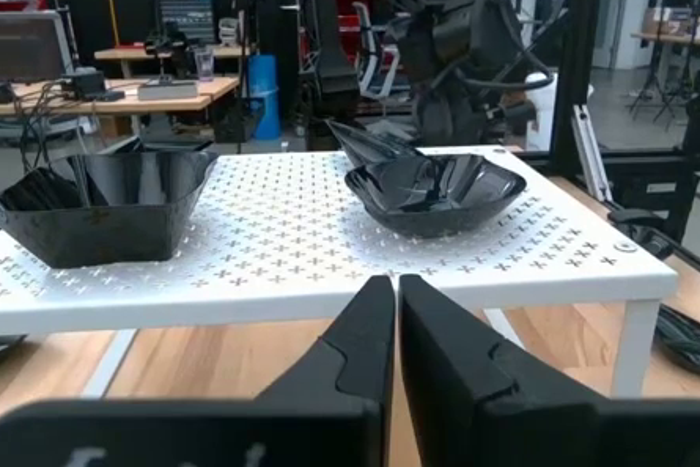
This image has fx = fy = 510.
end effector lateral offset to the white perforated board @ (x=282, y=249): left 4.3 centimetres
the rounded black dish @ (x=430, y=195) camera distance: 26.6 centimetres
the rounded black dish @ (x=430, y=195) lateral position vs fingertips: right 3.0 centimetres
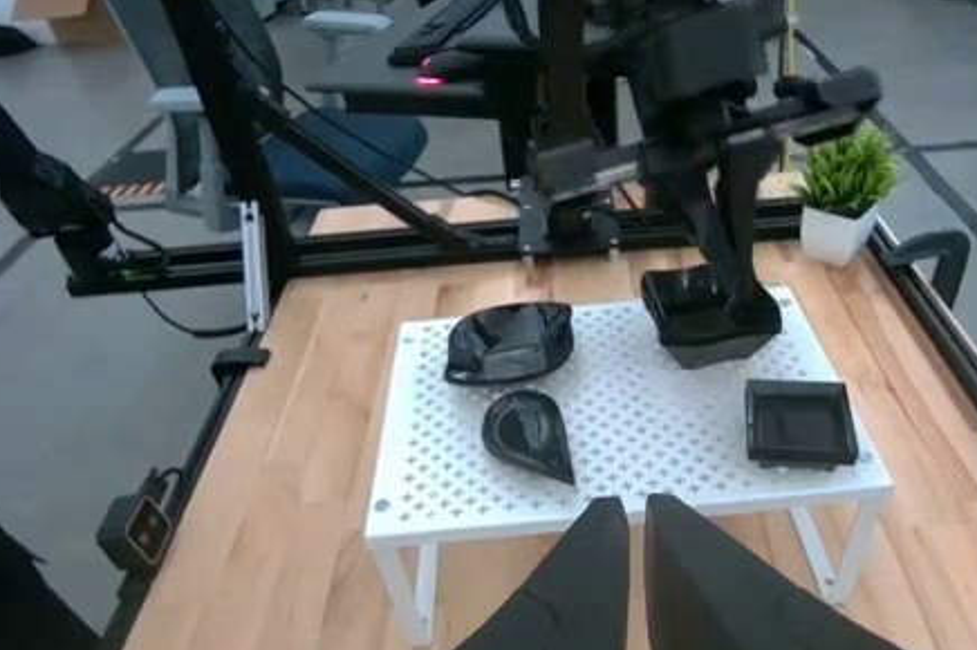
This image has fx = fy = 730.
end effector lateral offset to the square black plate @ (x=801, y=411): right 13.4 centimetres
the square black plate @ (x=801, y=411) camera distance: 45.9 centimetres
